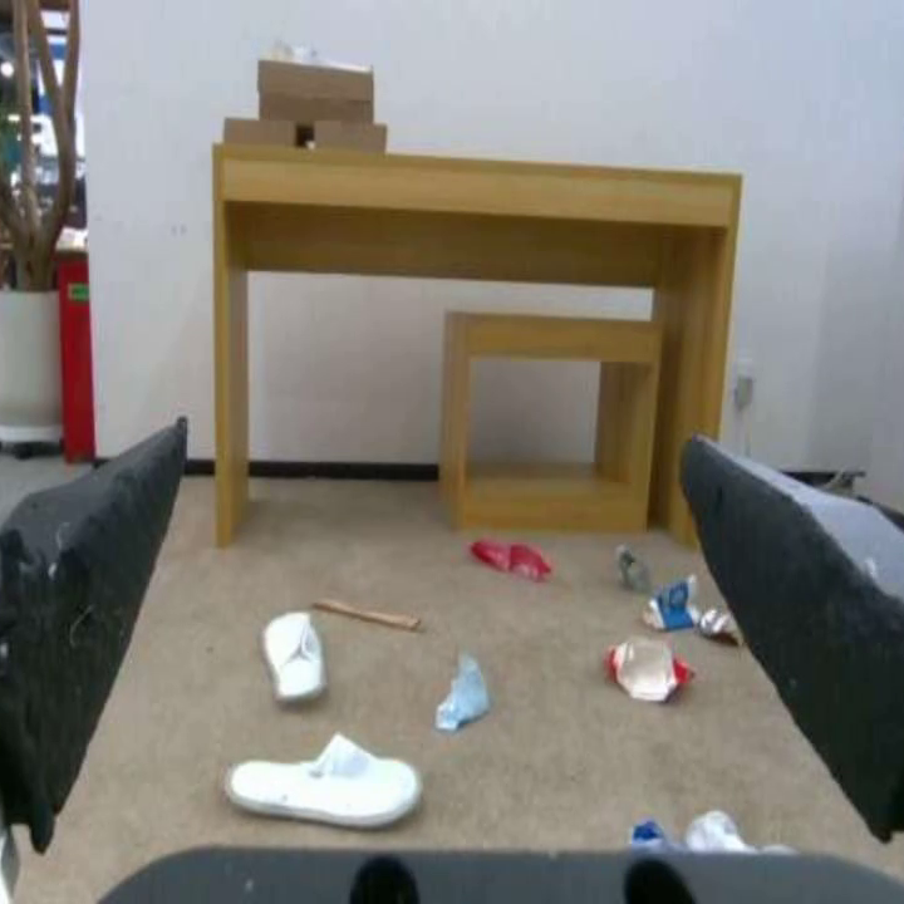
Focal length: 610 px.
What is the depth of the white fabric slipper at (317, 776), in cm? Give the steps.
True span ≈ 25.7 cm
Edge pixels: (237, 765), (420, 792)
Span in pixels = √((420 - 237)² + (792 - 765)²) = 185 px
Distance = focal length × true span / span in pixels = 610 × 25.7 / 185 = 84.7 cm
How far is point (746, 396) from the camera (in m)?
2.31
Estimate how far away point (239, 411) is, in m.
1.73
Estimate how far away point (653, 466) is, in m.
1.93
